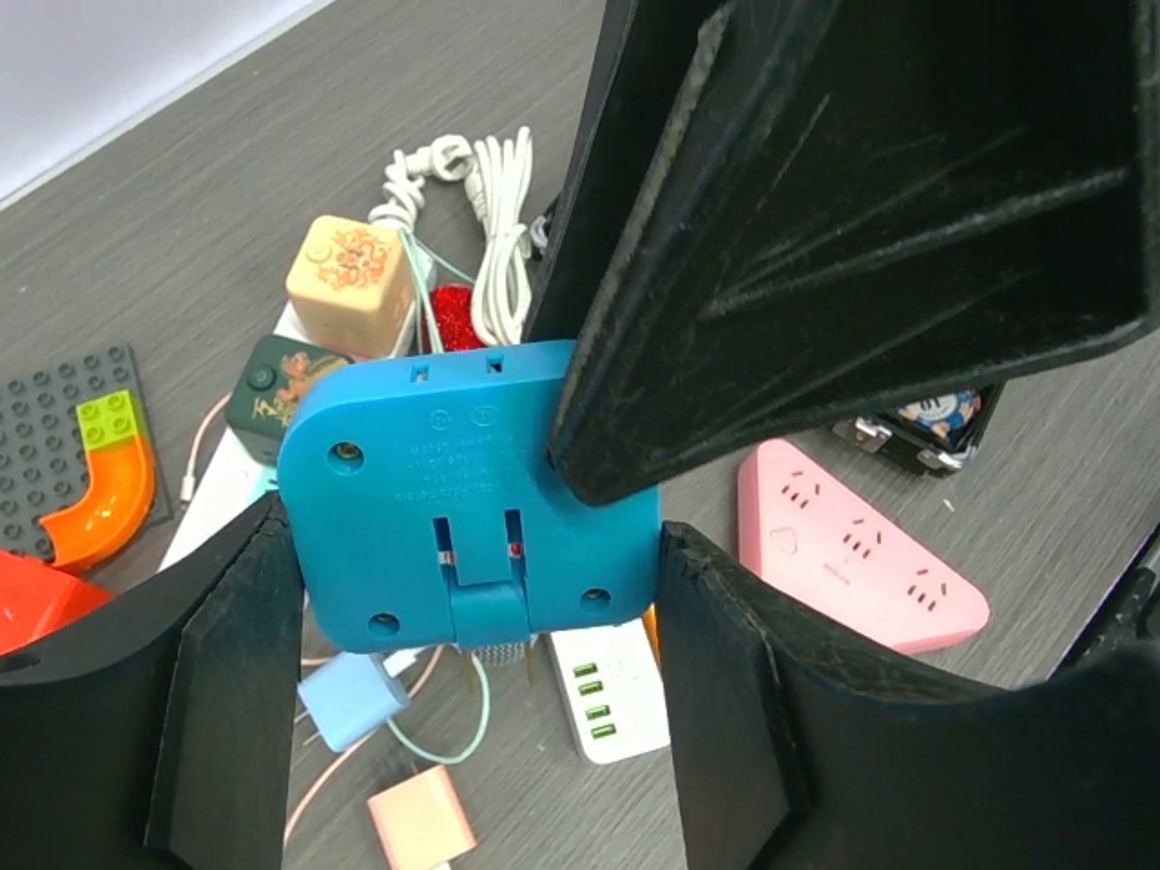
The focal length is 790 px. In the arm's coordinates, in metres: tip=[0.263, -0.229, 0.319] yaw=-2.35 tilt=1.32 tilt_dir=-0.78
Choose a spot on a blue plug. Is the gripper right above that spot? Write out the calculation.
Blue plug: at (454, 548)
Where the gripper would land: (492, 533)
Offset right in the image ≈ -0.007 m
Offset up in the image ≈ -0.006 m
Image right, in the arm's axes = (cos(yaw), sin(yaw)) = (cos(-2.35), sin(-2.35)) = (-0.703, -0.711)
Image up, in the arm's axes = (-sin(yaw), cos(yaw)) = (0.711, -0.703)
Move = offset right × image right + offset up × image up = -0.007 × (-0.703, -0.711) + (-0.006) × (0.711, -0.703) = (0.001, 0.009) m
Goal = tip + move = (0.263, -0.229) + (0.001, 0.009) = (0.264, -0.220) m
Length of the move = √(0.001² + 0.009²) = 0.009 m
Lined up (within 0.02 m)? 0.009 < 0.02, so yes
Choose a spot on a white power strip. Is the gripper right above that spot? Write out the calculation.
White power strip: at (602, 657)
Where the gripper would land: (492, 533)
Offset right in the image ≈ 0.050 m
Offset up in the image ≈ 0.027 m (measured in the arm's xy plane; from this camera angle, the point appears below the landing spot)
Image right, in the arm's axes = (cos(yaw), sin(yaw)) = (cos(-2.35), sin(-2.35)) = (-0.703, -0.711)
Image up, in the arm's axes = (-sin(yaw), cos(yaw)) = (0.711, -0.703)
Move = offset right × image right + offset up × image up = 0.050 × (-0.703, -0.711) + 0.027 × (0.711, -0.703) = (-0.016, -0.055) m
Goal = tip + move = (0.263, -0.229) + (-0.016, -0.055) = (0.247, -0.284) m
Length of the move = √((-0.016)² + (-0.055)²) = 0.057 m
Lined up (within 0.02 m)? 0.057 ≥ 0.02, so no
